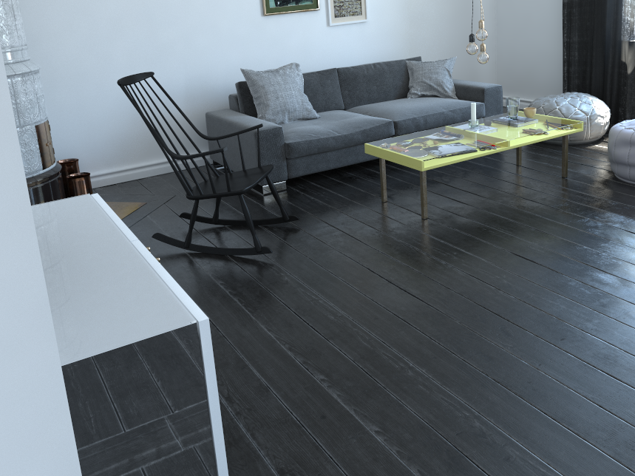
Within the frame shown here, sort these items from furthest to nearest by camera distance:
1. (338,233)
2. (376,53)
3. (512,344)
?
(376,53)
(338,233)
(512,344)

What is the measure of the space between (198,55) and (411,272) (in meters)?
2.97

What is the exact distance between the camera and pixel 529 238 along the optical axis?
3.62m

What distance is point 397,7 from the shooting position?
20.0ft

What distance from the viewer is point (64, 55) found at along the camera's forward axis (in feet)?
15.7

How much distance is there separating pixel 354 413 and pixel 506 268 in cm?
132

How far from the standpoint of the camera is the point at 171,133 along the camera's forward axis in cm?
538

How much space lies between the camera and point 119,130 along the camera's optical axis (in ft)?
16.9

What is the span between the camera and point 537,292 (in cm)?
304

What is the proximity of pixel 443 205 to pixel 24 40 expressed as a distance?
3000mm

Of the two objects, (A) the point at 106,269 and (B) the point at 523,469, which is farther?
(A) the point at 106,269

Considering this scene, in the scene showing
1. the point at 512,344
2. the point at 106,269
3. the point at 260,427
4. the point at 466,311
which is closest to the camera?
the point at 260,427

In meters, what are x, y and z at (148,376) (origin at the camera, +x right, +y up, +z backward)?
(-0.36, -0.29, -1.46)

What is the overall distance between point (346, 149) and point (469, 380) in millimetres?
2735

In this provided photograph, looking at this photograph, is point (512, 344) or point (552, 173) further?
point (552, 173)

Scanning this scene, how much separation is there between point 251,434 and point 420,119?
3438 mm

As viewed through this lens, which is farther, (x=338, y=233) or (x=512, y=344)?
(x=338, y=233)

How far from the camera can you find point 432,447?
85.0 inches

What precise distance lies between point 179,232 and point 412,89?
8.98ft

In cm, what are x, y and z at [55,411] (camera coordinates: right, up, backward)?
(-24, -16, -62)

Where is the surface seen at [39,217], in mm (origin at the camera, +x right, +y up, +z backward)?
(-4050, 301, -9556)

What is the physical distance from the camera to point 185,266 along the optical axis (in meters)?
3.62

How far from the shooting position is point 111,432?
1458mm
